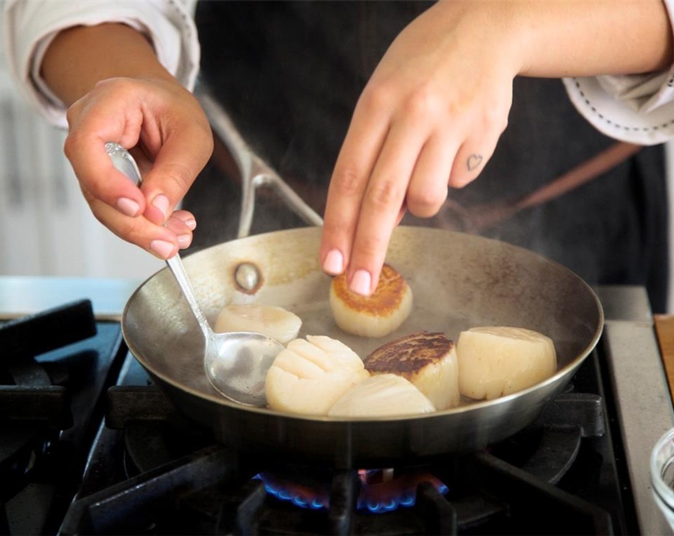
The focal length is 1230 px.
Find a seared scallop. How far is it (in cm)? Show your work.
Position in the image: (381, 398)
Edge pixels: (330, 408), (427, 398)
Size in pixels = √((427 − 330)² + (408 − 398)²) = 98 px
Real size ≈ 4.5 cm
Depth = focal length × real size / size in pixels = 1230 × 4.5 / 98 = 56.5 cm
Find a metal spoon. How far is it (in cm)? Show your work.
Position in the image: (220, 350)
Edge pixels: (109, 141), (263, 404)
Size in pixels = √((263 − 109)² + (404 − 141)²) = 305 px
Real size ≈ 16.6 cm
Depth = focal length × real size / size in pixels = 1230 × 16.6 / 305 = 66.9 cm
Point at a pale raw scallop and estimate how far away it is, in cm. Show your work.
Position in the image: (312, 375)
Edge pixels: (266, 394), (358, 356)
Size in pixels = √((358 − 266)² + (394 − 356)²) = 100 px
Real size ≈ 4.9 cm
Depth = focal length × real size / size in pixels = 1230 × 4.9 / 100 = 60.3 cm
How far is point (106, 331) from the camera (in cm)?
75.2
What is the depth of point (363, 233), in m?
0.579
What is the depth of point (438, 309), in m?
0.755
